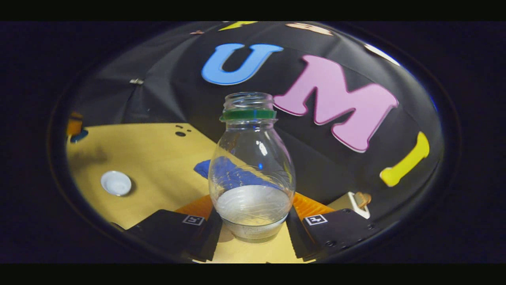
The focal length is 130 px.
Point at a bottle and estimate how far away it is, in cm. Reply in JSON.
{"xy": [252, 172], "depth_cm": 7.8}
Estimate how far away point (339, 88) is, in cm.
29.5
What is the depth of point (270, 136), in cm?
8.4
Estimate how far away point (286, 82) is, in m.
0.359
